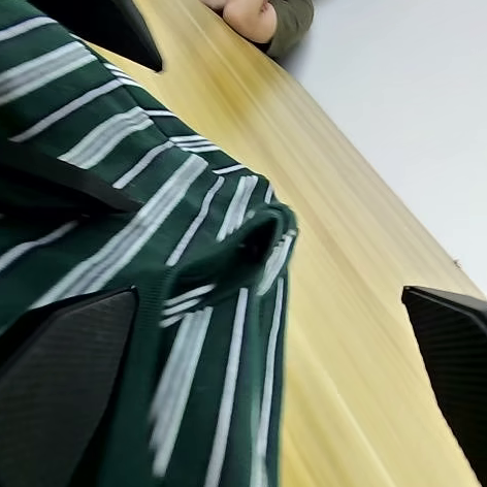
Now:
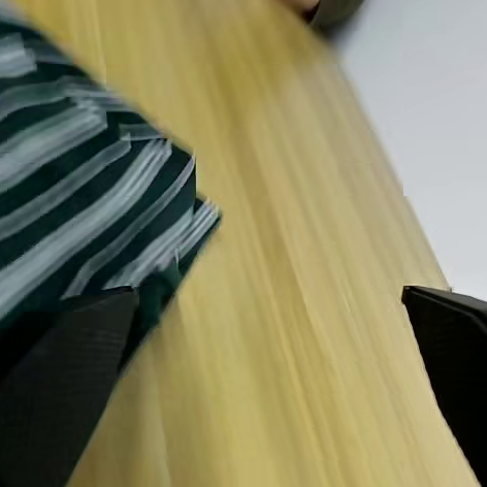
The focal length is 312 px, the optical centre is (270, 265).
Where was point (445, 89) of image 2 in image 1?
[409, 88]
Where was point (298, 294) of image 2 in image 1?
[366, 281]
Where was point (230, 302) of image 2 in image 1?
[329, 294]
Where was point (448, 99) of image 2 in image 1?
[414, 96]
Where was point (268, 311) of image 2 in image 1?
[354, 297]
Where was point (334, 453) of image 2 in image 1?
hidden
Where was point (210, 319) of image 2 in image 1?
[324, 308]
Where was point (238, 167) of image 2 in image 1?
[283, 187]
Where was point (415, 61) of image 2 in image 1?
[375, 70]
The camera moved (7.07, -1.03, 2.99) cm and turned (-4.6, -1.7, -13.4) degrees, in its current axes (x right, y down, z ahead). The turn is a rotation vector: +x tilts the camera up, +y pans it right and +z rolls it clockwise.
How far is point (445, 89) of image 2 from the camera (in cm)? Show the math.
In image 1: (409, 88)
Lens distortion: small
Corrected for the turn = (409, 88) rotated by (4.6, 1.7, 13.4) degrees = (470, 92)
Disparity in x = 470 - 445 = 25 px
Pixels from centre = 470 - 270 = 200 px
Depth = (focal length · move right - pixels from centre · move ahead) / disparity = (312 · 7.07 - 200 · 2.99) / 25 = (2205.84 - 598) / 25 = 1607.84 / 25 = 64.3 cm
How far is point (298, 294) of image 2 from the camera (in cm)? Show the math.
In image 1: (366, 281)
Lens distortion: small
Corrected for the turn = (366, 281) rotated by (4.6, 1.7, 13.4) degrees = (372, 279)
Disparity in x = 372 - 298 = 74 px
Pixels from centre = 372 - 270 = 102 px
Depth = (focal length · move right - pixels from centre · move ahead) / disparity = (312 · 7.07 - 102 · 2.99) / 74 = (2205.84 - 304.98) / 74 = 1900.86 / 74 = 25.7 cm
